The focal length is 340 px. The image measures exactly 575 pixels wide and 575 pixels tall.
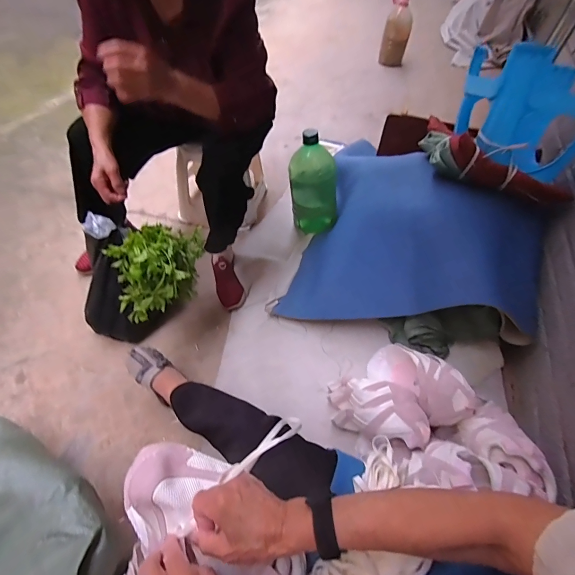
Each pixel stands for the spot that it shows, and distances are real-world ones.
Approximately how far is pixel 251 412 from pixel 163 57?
2.636ft

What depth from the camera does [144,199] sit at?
4.843ft

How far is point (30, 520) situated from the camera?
0.595 meters

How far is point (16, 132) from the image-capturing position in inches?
66.73

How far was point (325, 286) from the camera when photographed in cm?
104.5

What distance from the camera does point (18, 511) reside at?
23.84 inches

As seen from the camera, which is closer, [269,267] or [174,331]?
[174,331]

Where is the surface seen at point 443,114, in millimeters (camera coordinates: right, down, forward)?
(814, -900, 1790)

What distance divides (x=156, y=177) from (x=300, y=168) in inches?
27.23

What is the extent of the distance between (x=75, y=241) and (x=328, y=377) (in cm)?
101.4

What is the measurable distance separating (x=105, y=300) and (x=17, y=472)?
402mm

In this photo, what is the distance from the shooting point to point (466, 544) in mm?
306

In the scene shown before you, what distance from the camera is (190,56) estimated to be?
0.780 metres

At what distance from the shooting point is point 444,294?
0.890m

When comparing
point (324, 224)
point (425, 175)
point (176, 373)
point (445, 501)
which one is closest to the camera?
point (445, 501)

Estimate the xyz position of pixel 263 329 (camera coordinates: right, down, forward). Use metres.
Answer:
(-0.072, 0.126, 1.020)

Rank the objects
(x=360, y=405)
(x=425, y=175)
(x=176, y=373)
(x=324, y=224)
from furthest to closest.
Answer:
(x=324, y=224), (x=425, y=175), (x=176, y=373), (x=360, y=405)

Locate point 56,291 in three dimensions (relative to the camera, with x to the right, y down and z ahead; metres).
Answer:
(-0.738, 0.013, 1.098)

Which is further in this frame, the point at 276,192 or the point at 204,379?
the point at 276,192

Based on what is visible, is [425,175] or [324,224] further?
[324,224]

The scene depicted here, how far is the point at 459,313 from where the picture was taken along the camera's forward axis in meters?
0.894

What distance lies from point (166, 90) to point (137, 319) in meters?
0.504
